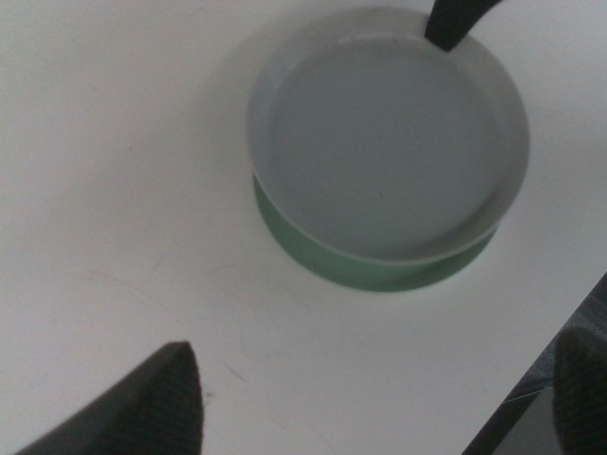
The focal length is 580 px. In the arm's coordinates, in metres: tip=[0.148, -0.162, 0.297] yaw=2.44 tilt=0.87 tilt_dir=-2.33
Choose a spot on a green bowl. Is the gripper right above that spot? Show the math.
Green bowl: pixel (376, 273)
Spot straight below the gripper: below the picture
Offset right in the picture ≈ 0.017 m
Offset up in the picture ≈ 0.129 m
Picture right, in the arm's axes = (cos(yaw), sin(yaw)) = (cos(2.44), sin(2.44)) = (-0.764, 0.645)
Picture up, in the arm's axes = (-sin(yaw), cos(yaw)) = (-0.645, -0.764)
Move = offset right × picture right + offset up × picture up = 0.017 × (-0.764, 0.645) + 0.129 × (-0.645, -0.764) = (-0.096, -0.088) m
New position = tip + move = (0.148, -0.162) + (-0.096, -0.088) = (0.052, -0.250) m
Length of the move = √((-0.096)² + (-0.088)²) = 0.130 m
Lined up (within 0.02 m)? 0.130 ≥ 0.02, so no
